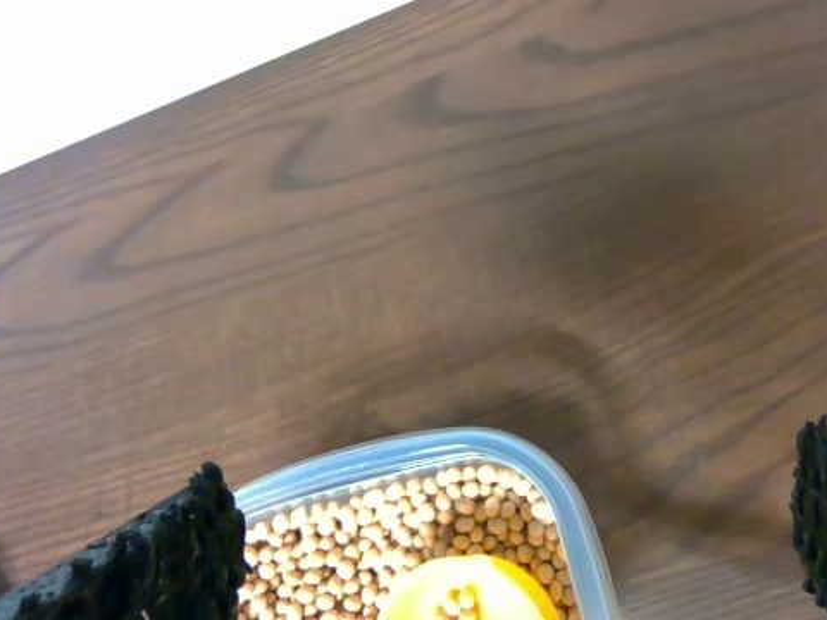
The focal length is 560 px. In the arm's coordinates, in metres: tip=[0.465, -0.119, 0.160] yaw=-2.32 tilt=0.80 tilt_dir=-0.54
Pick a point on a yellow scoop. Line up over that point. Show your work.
Yellow scoop: at (435, 586)
Where the gripper would land: (557, 513)
Offset right in the image ≈ -0.041 m
Offset up in the image ≈ -0.023 m
Image right, in the arm's axes = (cos(yaw), sin(yaw)) = (cos(-2.32), sin(-2.32)) = (-0.681, -0.732)
Image up, in the arm's axes = (-sin(yaw), cos(yaw)) = (0.732, -0.681)
Move = offset right × image right + offset up × image up = -0.041 × (-0.681, -0.732) + (-0.023) × (0.732, -0.681) = (0.011, 0.046) m
Target = tip + move = (0.465, -0.119) + (0.011, 0.046) = (0.476, -0.073) m
Distance to move = √(0.011² + 0.046²) = 0.047 m
Lined up already (within 0.02 m)? 0.047 ≥ 0.02, so no
